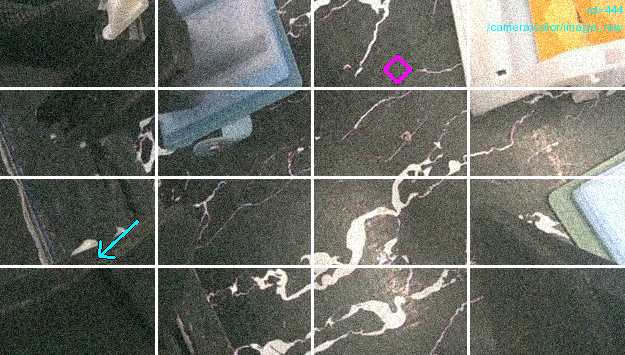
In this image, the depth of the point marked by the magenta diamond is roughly 28.6 cm.
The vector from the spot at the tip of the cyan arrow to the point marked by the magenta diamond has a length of 21.9 cm.
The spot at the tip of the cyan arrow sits 10.4 cm from the camera.
